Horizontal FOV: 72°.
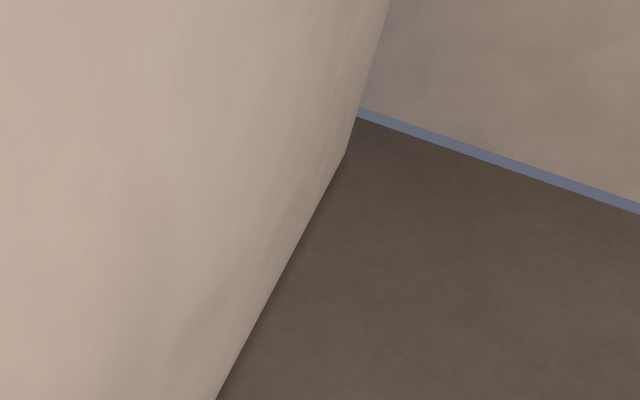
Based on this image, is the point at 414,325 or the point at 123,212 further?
the point at 414,325

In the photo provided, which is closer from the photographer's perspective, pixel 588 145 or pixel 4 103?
pixel 4 103

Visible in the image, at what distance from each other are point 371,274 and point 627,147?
1.59 metres

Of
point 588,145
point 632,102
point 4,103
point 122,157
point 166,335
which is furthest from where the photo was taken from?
point 588,145

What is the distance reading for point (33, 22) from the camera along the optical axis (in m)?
0.22

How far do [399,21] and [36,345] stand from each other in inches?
85.95

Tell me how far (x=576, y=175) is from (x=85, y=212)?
254.6 centimetres

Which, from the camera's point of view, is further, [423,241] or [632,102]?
[632,102]

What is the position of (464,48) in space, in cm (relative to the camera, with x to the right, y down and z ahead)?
(70.8, -74.2, 214.9)

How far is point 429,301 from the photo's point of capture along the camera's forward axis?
148.9 centimetres

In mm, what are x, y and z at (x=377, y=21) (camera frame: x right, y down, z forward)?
(196, -608, 1493)

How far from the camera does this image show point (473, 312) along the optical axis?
1.49 metres

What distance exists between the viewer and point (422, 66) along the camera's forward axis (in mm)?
2258

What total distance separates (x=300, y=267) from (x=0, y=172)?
1.28 metres

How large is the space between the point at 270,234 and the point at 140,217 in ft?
2.06

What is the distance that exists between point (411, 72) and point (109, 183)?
2165mm

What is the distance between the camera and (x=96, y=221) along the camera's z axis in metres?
0.33

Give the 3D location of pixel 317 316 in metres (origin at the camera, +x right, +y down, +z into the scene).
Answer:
(-0.008, 0.358, 1.346)

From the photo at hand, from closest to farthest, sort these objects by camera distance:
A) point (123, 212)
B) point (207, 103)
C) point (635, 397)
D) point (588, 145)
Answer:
point (123, 212)
point (207, 103)
point (635, 397)
point (588, 145)

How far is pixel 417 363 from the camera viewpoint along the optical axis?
129.5cm

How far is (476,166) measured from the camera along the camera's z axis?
2255 millimetres

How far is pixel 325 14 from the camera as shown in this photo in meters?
0.77

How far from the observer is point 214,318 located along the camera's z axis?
2.589 ft
